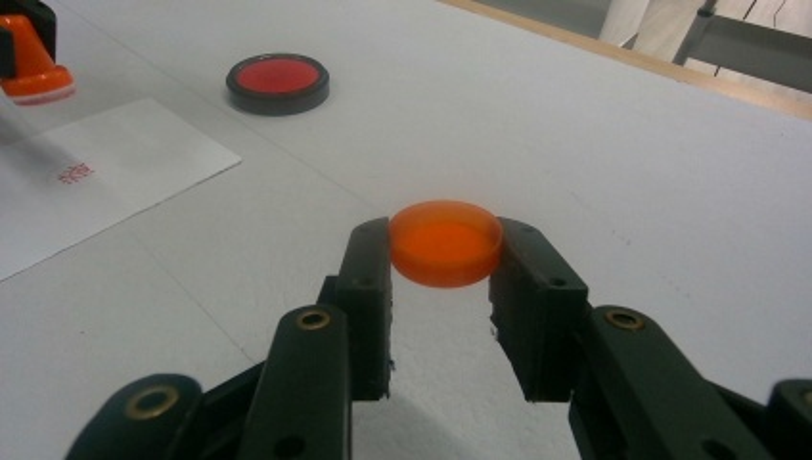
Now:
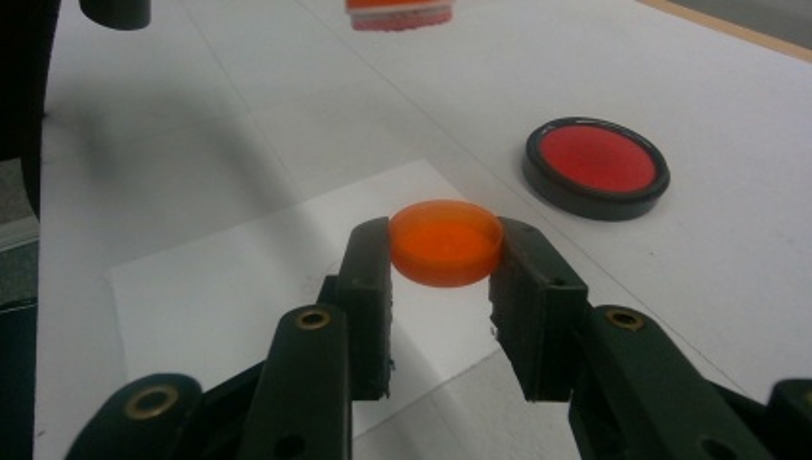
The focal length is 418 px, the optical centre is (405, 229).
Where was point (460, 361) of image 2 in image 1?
[150, 203]
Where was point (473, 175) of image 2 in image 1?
[189, 102]
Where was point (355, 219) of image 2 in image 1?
[81, 140]
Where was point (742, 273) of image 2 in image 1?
[366, 130]
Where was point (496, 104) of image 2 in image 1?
[222, 56]
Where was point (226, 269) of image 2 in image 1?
out of view
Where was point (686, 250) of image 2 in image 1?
[335, 123]
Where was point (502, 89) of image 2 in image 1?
[230, 45]
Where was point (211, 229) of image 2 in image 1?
out of view
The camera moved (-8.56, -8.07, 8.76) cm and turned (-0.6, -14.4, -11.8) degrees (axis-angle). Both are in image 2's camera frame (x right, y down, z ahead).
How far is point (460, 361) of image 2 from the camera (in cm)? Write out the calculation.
Same point in image 1: (150, 203)
Lens distortion: small
With the camera's turn undone = (150, 203) rotated by (0.6, 14.4, 11.8) degrees = (286, 165)
Disparity in y = 165 - 361 = -196 px
Pixels from centre = 165 - 229 = -64 px
Depth = (focal length · move down - pixels from centre · move ahead) / disparity = (418 · (-8.07) - (-64) · 8.76) / (-196) = (-3373.26 - (-560.64)) / (-196) = -2812.62 / (-196) = 14.4 cm
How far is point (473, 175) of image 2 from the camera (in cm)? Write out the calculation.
Same point in image 1: (189, 102)
Lens distortion: small
With the camera's turn undone = (189, 102) rotated by (0.6, 14.4, 11.8) degrees = (335, 80)
Disparity in x = 335 - 473 = -138 px
Pixels from centre = 335 - 405 = -70 px
Depth = (focal length · move right - pixels from centre · move ahead) / disparity = (418 · (-8.56) - (-70) · 8.76) / (-138) = (-3578.08 - (-613.2)) / (-138) = -2964.88 / (-138) = 21.5 cm
